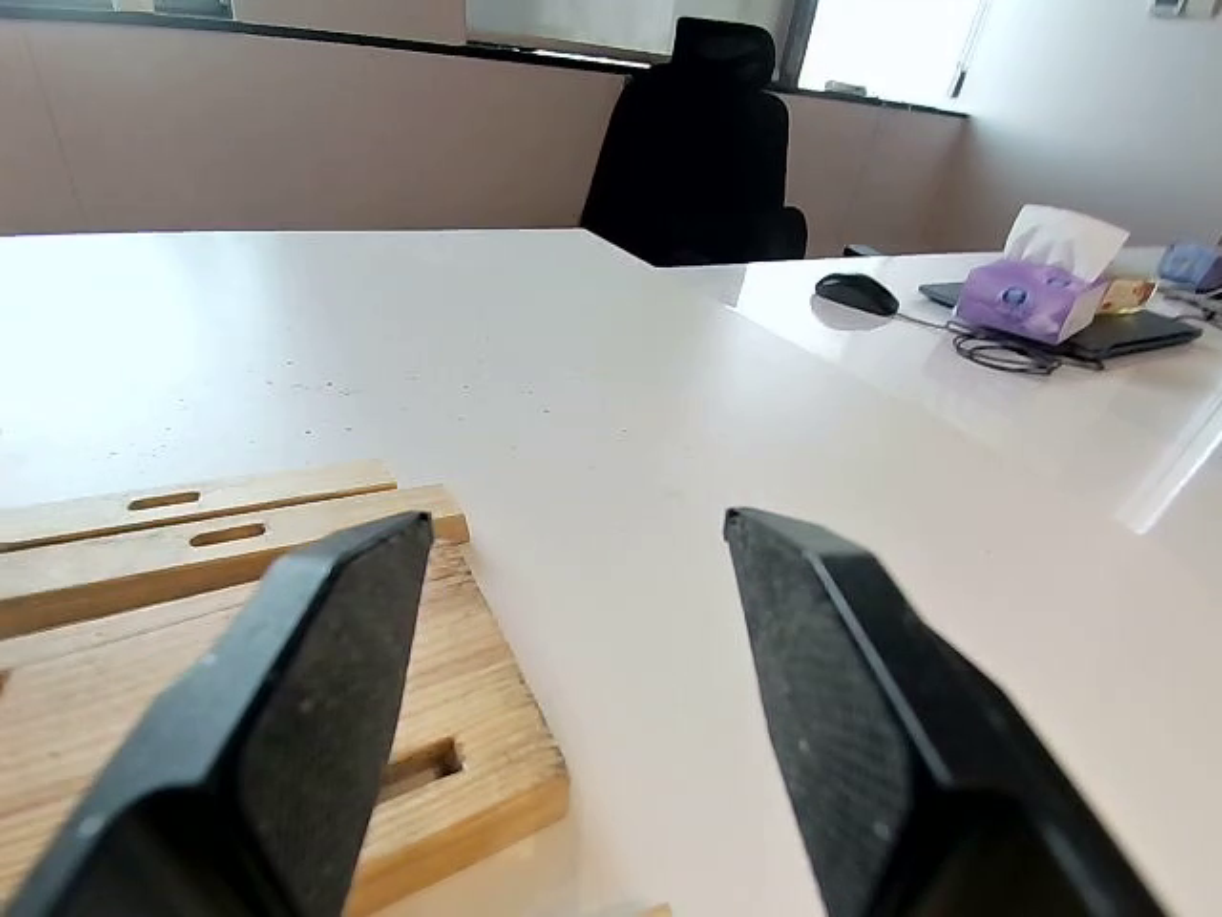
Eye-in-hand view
**Question:** Determine the length of the tissue box at (1033, 300). Report lengths in inches. Round it.
**Answer:** around 6 inches

**Question:** At what distance from the camera does the tissue box at (1033, 300) appear? Report lengths in inches. Round it.
**Answer:** I'd estimate 25 inches.

